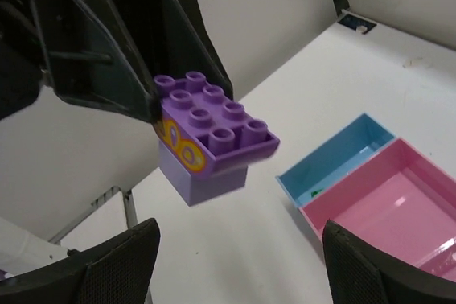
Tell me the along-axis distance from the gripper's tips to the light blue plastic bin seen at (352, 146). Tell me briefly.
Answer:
Something like 29.7 centimeters.
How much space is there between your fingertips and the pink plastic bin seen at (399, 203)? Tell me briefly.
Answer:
roughly 36.4 centimeters
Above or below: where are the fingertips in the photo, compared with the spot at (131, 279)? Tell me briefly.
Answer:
In the photo, the fingertips are above the spot at (131, 279).
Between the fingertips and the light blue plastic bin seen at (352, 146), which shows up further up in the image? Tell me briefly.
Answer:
In the image, the light blue plastic bin seen at (352, 146) appears further up.
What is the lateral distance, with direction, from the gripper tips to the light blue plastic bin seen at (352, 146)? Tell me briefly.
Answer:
16.4 centimeters right, more or less.
